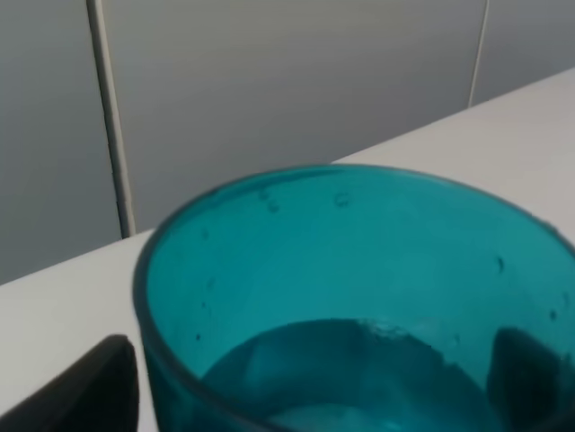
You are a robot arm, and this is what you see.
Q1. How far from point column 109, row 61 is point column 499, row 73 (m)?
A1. It's about 0.385 metres.

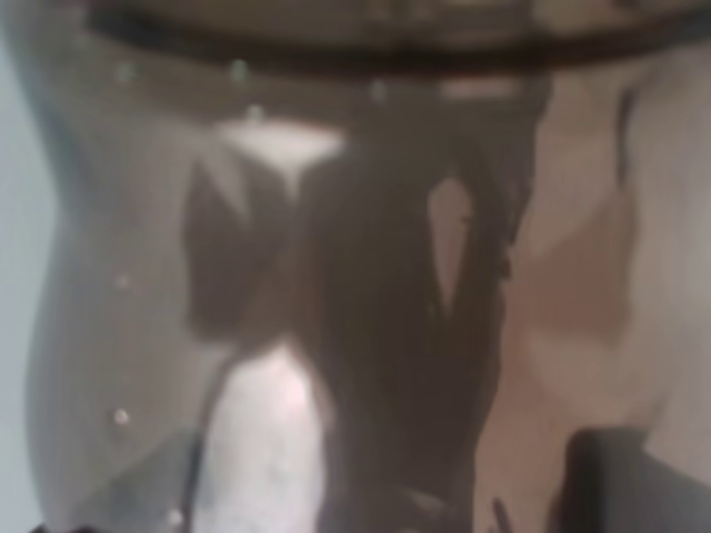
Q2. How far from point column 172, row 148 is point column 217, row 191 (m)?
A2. It's about 0.026 metres.

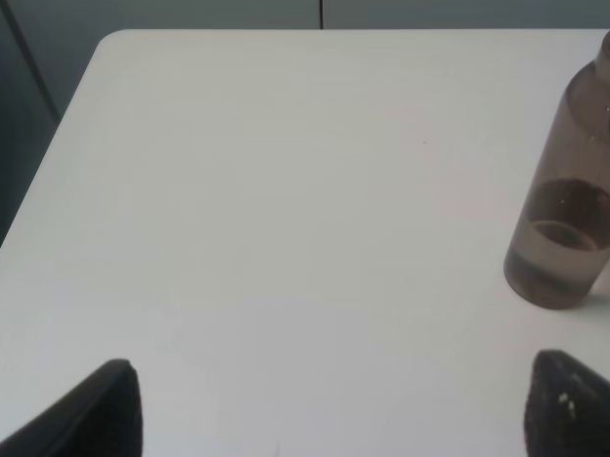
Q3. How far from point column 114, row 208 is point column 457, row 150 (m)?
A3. It's about 0.297 metres.

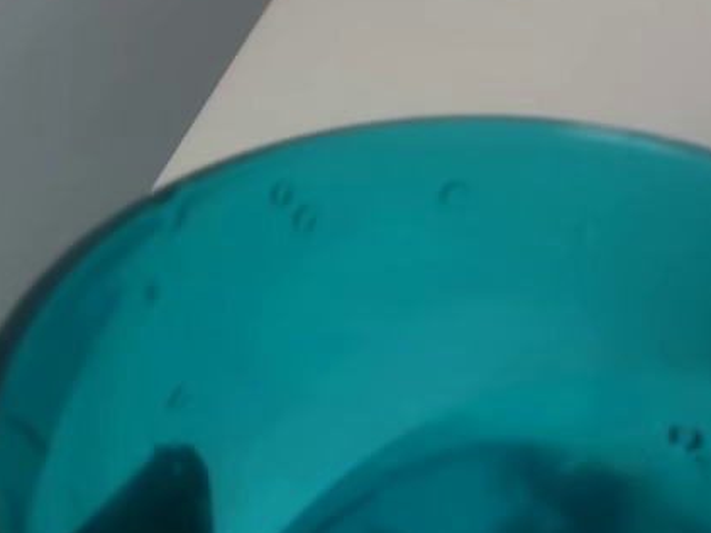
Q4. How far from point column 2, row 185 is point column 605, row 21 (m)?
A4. It's about 0.276 metres.

